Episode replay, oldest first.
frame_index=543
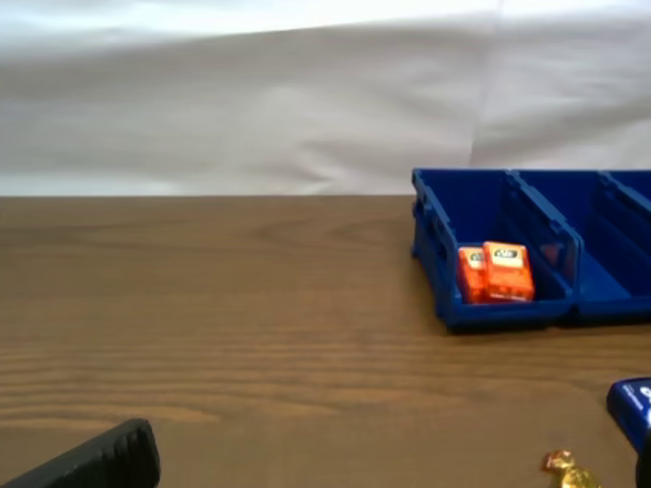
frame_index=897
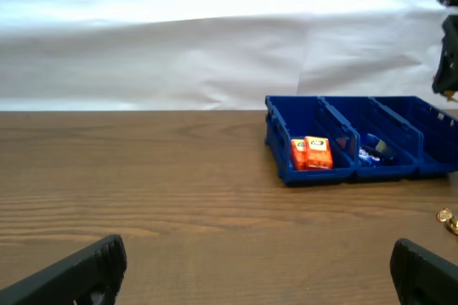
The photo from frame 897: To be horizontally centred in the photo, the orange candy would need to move left.
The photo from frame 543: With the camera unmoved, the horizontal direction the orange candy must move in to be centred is left.
